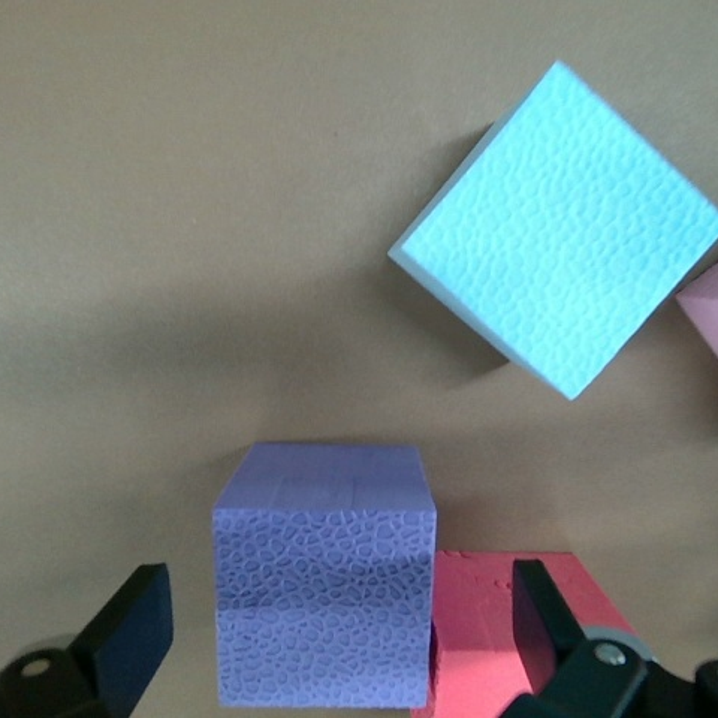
The correct sideways move for the gripper to line up with the light blue cube at 554,240 is to the right.
The side of the image the purple block at 325,527 must move toward to reach the light blue cube at 554,240 is the right.
Toward the purple block at 325,527, the light blue cube at 554,240 must move in the image in this vertical direction: down.
